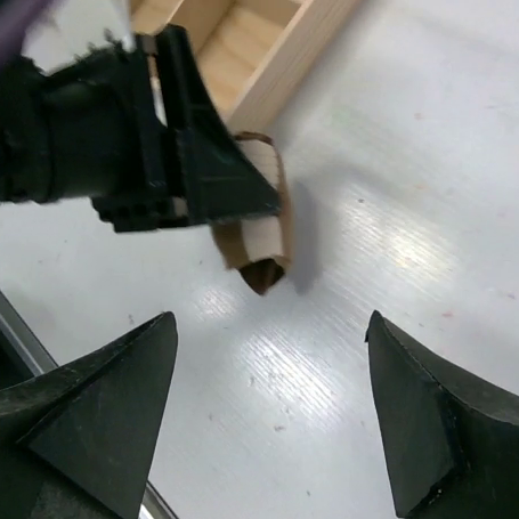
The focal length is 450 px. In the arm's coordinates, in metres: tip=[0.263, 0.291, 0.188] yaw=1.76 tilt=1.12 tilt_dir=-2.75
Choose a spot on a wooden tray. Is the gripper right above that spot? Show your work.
Wooden tray: pixel (256, 45)
Where the gripper would land: (381, 345)
Error right in the picture ≈ -0.096 m
Error up in the picture ≈ 0.261 m
Picture right, in the arm's axes = (cos(yaw), sin(yaw)) = (cos(1.76), sin(1.76)) = (-0.188, 0.982)
Picture up, in the arm's axes = (-sin(yaw), cos(yaw)) = (-0.982, -0.188)
Move = error right × picture right + error up × picture up = -0.096 × (-0.188, 0.982) + 0.261 × (-0.982, -0.188) = (-0.238, -0.143) m
New position = tip + move = (0.263, 0.291) + (-0.238, -0.143) = (0.025, 0.148) m
Distance to move = √((-0.238)² + (-0.143)²) = 0.278 m
Lined up (within 0.02 m)? 0.278 ≥ 0.02, so no
